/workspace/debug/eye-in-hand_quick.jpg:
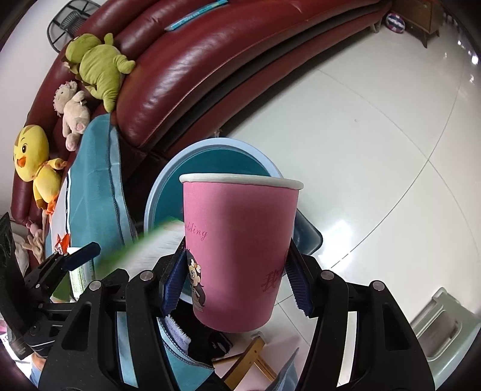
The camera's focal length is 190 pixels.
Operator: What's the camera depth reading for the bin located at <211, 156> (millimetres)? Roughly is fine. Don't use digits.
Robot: two hundred seventy-eight millimetres
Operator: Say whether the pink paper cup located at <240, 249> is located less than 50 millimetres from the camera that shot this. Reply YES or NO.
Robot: NO
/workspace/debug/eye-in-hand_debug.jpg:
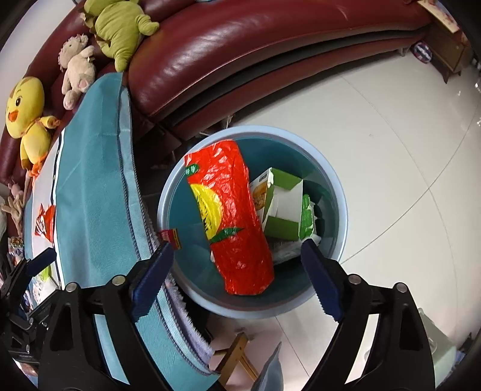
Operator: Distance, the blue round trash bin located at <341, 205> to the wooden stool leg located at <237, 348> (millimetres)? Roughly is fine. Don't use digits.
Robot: five hundred sixty millimetres
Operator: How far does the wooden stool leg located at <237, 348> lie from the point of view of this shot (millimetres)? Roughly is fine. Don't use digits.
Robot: four hundred thirty-six millimetres
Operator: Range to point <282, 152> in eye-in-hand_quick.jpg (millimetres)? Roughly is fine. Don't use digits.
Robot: six hundred seventy-five millimetres
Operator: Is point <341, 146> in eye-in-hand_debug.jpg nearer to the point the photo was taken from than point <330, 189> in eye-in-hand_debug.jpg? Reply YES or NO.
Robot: NO
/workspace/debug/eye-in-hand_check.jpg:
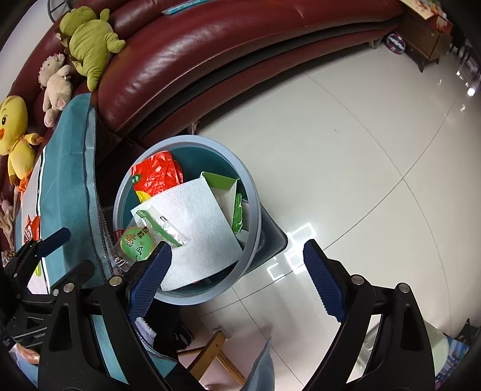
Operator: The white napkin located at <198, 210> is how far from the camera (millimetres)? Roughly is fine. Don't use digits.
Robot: two hundred fifty-four millimetres
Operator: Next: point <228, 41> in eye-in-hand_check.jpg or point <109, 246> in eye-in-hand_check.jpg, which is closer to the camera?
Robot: point <109, 246> in eye-in-hand_check.jpg
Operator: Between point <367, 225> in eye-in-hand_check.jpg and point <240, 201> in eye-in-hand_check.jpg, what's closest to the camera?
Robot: point <240, 201> in eye-in-hand_check.jpg
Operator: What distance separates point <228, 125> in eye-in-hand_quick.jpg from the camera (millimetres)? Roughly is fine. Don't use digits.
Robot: eight hundred ten millimetres
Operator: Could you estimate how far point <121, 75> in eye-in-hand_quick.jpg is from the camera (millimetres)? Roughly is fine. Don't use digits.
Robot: five hundred thirty-seven millimetres
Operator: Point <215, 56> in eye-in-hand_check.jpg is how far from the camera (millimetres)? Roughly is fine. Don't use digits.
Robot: four hundred fourteen millimetres
